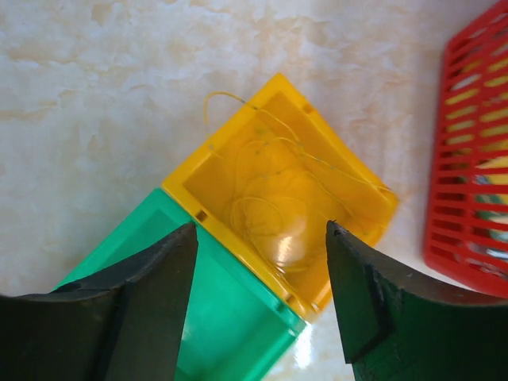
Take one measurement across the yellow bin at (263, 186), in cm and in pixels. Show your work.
Actual span ~ 11.9 cm
Edges: (233, 254), (344, 143)
Apparent span = sqrt((344 - 233)**2 + (254 - 143)**2) = 157 px
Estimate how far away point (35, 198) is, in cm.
26.0
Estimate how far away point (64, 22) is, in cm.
26.5
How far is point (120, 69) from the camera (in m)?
0.275
